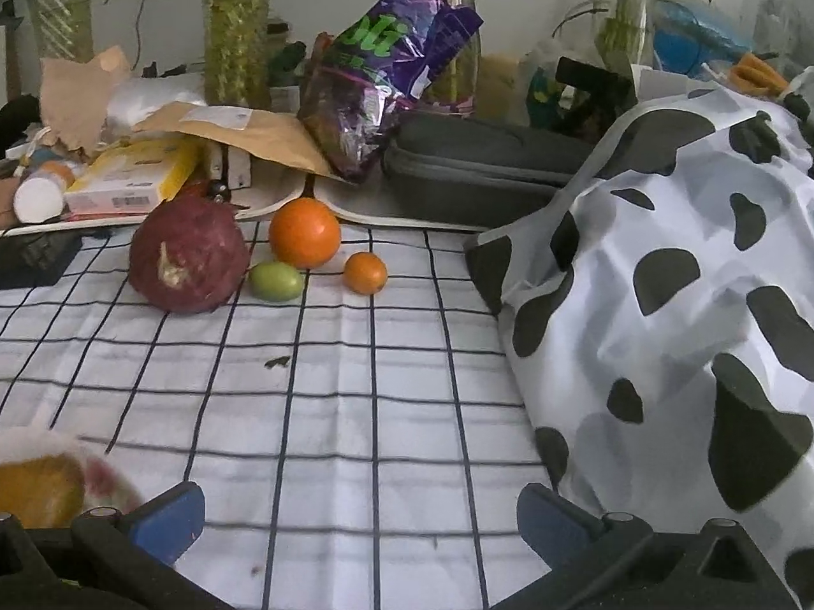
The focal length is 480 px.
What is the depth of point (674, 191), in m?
0.26
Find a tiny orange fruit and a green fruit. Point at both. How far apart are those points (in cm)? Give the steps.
Tiny orange fruit: at (303, 228), depth ≈ 31.3 cm
Green fruit: at (274, 279), depth ≈ 30.3 cm
Difference in the image plane ≈ 4.1 cm
Depth difference = 31.3 - 30.3 = 1.0 cm
Distance = √(difference in the image plane² + depth difference²) = √(4.1² + 1.0²) = 4.2 cm
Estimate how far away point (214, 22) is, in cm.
38.5
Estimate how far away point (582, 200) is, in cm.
27.5
